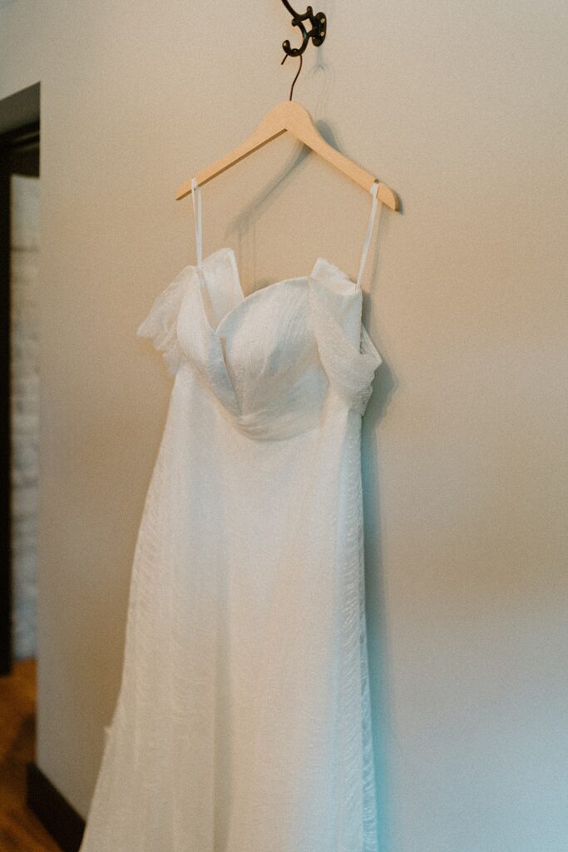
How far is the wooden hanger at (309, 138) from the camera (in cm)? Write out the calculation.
Edges: (179, 190), (399, 201)
Real size ≈ 34.3 cm
Size in pixels = √((399 - 179)² + (201 - 190)²) = 220 px
Focal length ≈ 770 px
Distance = focal length · real size / size in pixels = 770 · 34.3 / 220 = 120.0 cm
